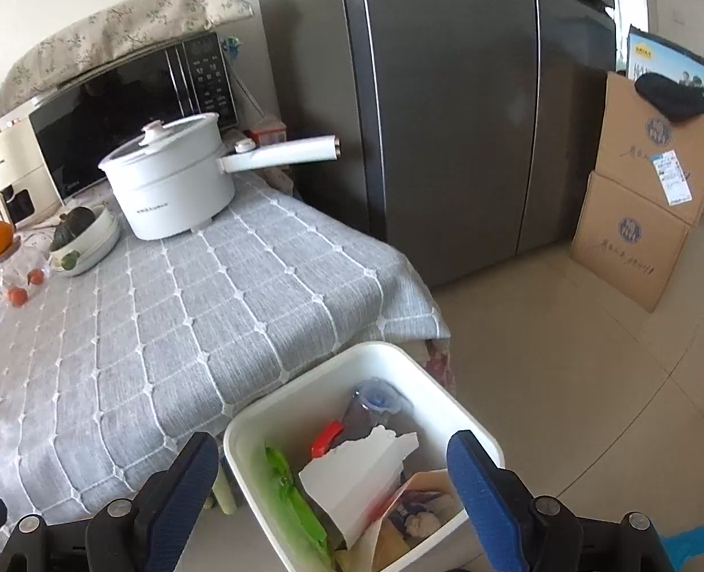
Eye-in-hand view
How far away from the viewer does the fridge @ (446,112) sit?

57.5cm

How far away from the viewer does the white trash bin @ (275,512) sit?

27.1cm

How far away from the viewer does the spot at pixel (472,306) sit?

82.3cm

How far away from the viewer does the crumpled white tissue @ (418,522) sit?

40.8cm

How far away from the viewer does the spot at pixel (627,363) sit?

64.3cm

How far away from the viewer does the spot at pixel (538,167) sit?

76.3cm

